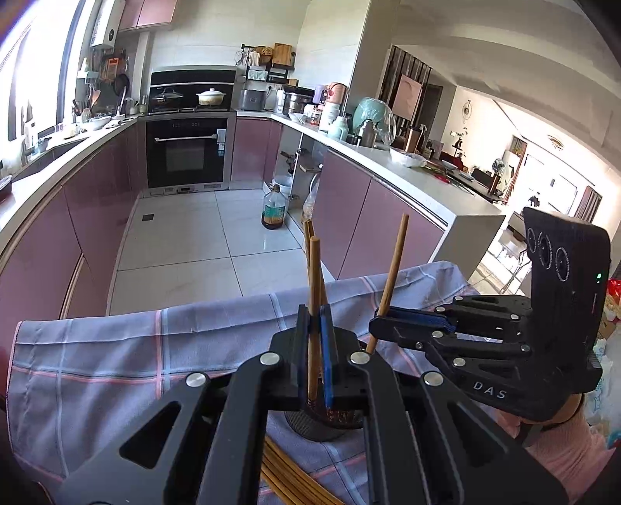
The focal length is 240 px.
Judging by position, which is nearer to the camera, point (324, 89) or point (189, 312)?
point (189, 312)

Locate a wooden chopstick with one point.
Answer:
(313, 272)

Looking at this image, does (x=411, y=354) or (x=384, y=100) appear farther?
(x=384, y=100)

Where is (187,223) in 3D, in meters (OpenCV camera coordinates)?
(-0.977, -0.216, 1.686)

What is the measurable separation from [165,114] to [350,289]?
2.111 metres

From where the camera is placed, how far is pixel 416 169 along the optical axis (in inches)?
41.76

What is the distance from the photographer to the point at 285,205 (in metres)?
1.804

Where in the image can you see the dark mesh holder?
[311,425]

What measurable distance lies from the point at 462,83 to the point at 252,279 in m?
4.826

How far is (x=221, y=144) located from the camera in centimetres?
191.1

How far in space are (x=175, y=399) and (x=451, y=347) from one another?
0.451ft

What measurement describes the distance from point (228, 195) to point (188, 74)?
1.382 meters

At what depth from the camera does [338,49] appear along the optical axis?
4.609 ft

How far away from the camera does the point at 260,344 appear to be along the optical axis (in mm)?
286

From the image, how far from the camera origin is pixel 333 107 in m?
1.484

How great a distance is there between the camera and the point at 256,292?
4.306 ft

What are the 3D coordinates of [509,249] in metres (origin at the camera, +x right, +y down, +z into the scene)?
(3.634, -0.037, 3.311)

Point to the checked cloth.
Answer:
[117,350]

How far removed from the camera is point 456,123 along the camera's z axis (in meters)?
3.526

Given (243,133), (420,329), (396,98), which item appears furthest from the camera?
(396,98)
